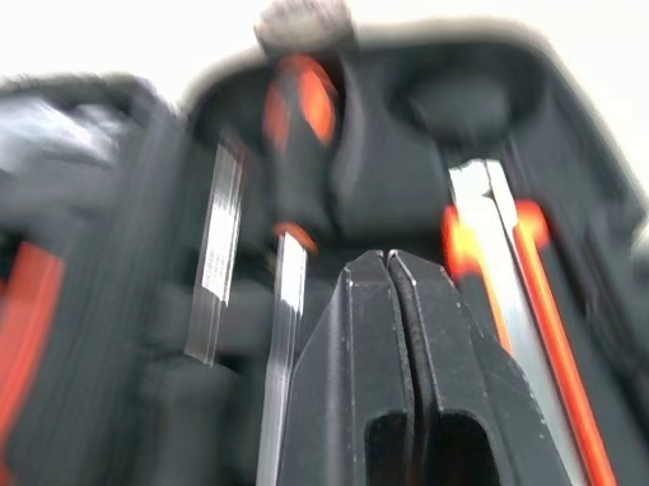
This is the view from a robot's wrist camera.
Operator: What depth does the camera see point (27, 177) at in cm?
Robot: 18.9 centimeters
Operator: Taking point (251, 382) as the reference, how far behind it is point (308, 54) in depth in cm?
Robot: 8.0 centimeters
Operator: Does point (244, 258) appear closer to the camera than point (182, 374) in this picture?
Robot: No
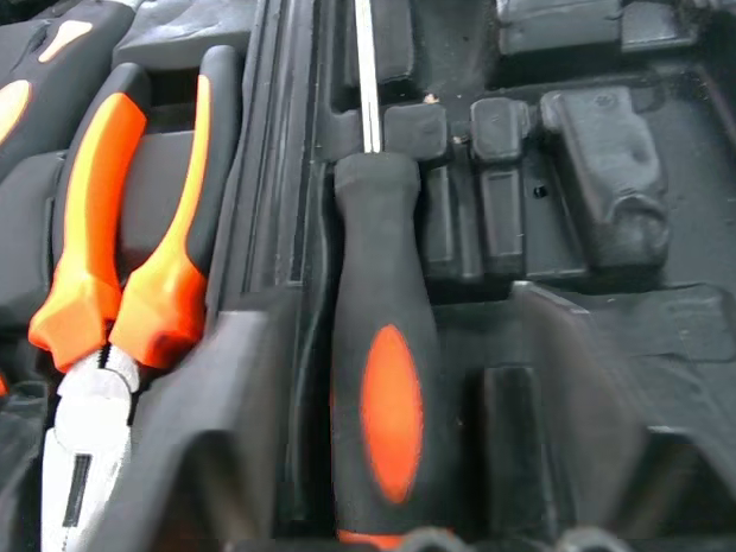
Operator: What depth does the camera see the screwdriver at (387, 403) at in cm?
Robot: 8.9 centimeters
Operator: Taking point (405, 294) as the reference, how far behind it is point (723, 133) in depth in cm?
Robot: 2.1 centimeters
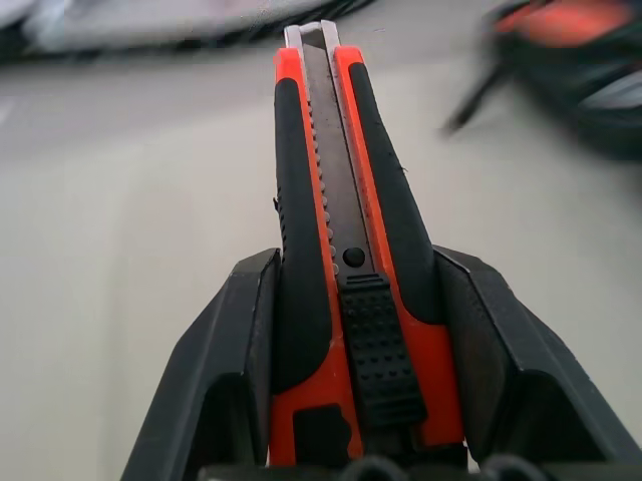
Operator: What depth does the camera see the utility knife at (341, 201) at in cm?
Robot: 10.2 centimeters
